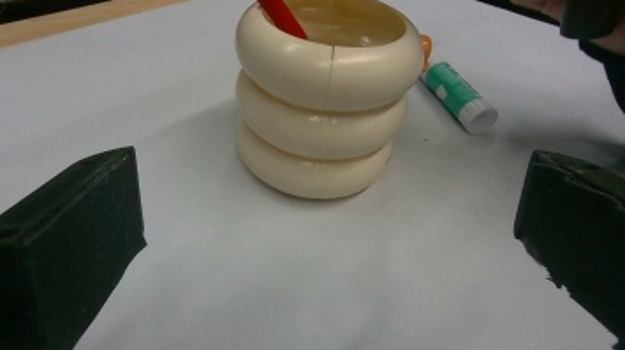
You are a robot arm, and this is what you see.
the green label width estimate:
0.9 inches
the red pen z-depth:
7.8 inches
